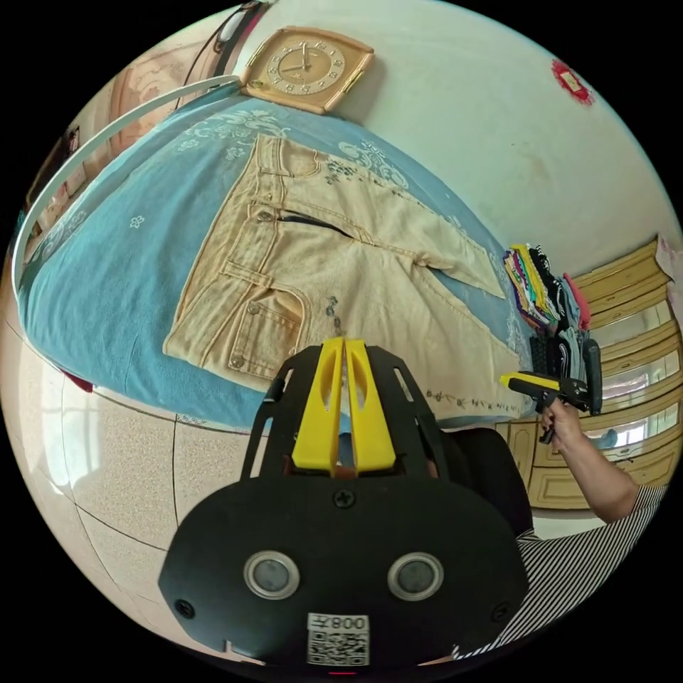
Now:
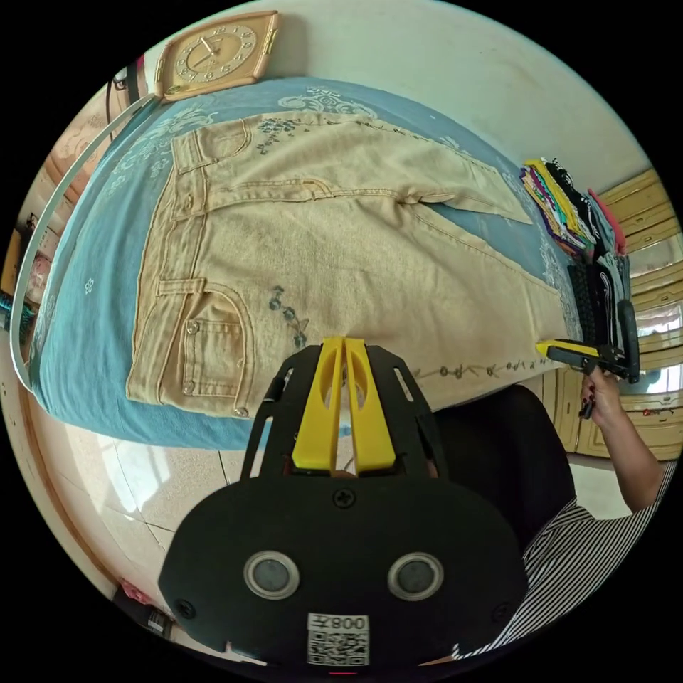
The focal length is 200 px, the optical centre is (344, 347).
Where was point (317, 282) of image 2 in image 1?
[356, 305]
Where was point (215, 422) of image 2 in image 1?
[248, 392]
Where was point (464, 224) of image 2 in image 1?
[453, 290]
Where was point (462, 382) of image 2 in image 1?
[439, 405]
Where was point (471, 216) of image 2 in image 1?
[459, 285]
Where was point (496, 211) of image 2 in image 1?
[478, 285]
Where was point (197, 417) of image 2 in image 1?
[232, 385]
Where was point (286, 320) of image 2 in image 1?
[335, 327]
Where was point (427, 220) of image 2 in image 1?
[428, 281]
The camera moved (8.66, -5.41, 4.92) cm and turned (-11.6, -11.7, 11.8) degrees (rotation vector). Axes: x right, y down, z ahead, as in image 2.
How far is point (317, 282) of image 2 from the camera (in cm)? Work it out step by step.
In image 1: (356, 305)
Lens distortion: small
Corrected for the turn = (356, 305) rotated by (11.6, 11.7, -11.8) degrees = (386, 252)
Parallax in x = 386 - 317 = 69 px
Pixels from centre = 386 - 344 = 42 px
Depth = (focal length * move right - pixels from centre * move ahead) / parallax = (200 * 8.66 - 42 * 4.92) / 69 = (1732 - 206.64) / 69 = 1525.36 / 69 = 22.1 cm
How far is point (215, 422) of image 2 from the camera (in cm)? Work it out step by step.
In image 1: (248, 392)
Lens distortion: too large to triangulate
Depth ≈ 18.8 cm
